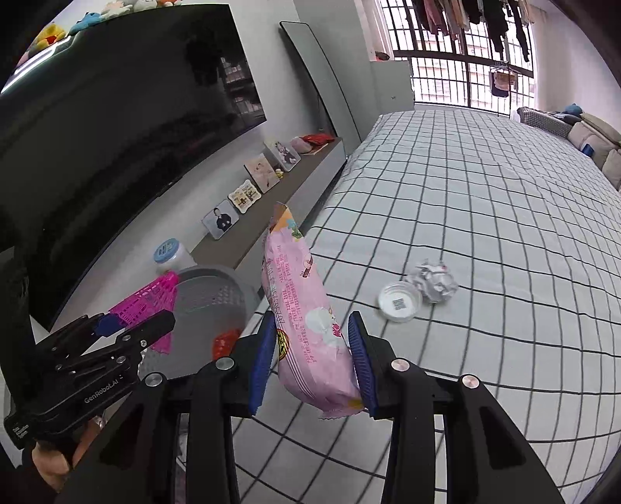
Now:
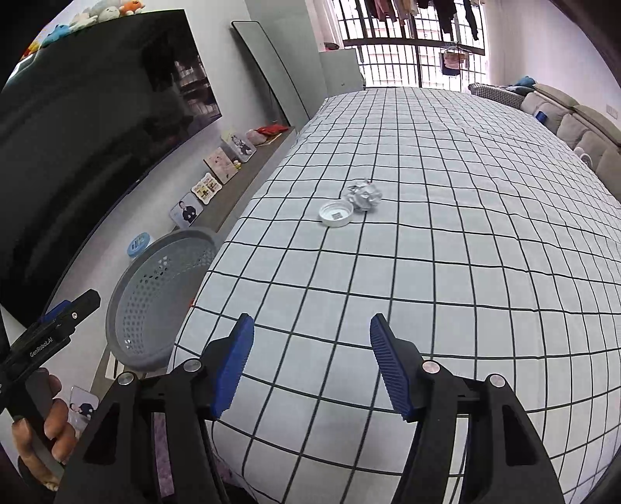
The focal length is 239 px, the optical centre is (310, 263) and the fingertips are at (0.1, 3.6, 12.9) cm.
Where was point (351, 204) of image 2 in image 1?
[419, 293]
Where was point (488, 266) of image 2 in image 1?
[548, 390]
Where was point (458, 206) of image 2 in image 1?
[533, 303]
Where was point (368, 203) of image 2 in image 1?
[440, 296]
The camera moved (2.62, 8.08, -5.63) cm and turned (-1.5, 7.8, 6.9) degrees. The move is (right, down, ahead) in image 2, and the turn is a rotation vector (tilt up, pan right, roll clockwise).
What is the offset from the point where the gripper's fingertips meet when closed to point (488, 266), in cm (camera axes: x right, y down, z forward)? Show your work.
Same point in image 1: (548, 390)
Lens distortion: too large to triangulate
Depth by eye ≈ 18.9 cm
Right of the camera ≈ 17.6 cm
Down from the camera ≈ 0.2 cm
From the fingertips = (right, down, depth) − fingertips = (17.6, 0.2, 18.9) − (0.1, 3.6, 12.9) = (17.5, -3.4, 6.0) cm
Between the fingers? no
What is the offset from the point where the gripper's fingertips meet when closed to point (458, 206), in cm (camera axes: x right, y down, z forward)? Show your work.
Same point in image 1: (533, 303)
Lens distortion: too large to triangulate
Depth by eye ≈ 24.9 cm
Right of the camera ≈ 18.3 cm
Down from the camera ≈ -7.1 cm
From the fingertips = (right, down, depth) − fingertips = (18.3, -7.1, 24.9) − (0.1, 3.6, 12.9) = (18.2, -10.7, 12.0) cm
Between the fingers? no
